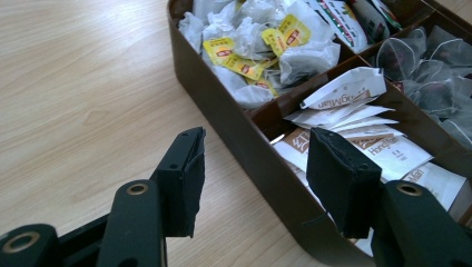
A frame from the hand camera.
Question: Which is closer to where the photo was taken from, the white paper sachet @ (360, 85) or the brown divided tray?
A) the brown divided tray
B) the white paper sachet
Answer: A) the brown divided tray

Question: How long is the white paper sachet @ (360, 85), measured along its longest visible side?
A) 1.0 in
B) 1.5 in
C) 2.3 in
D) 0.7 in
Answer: C) 2.3 in

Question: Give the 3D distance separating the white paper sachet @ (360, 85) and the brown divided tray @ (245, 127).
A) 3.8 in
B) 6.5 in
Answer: A) 3.8 in

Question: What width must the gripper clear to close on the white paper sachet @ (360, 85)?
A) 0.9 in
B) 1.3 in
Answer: A) 0.9 in

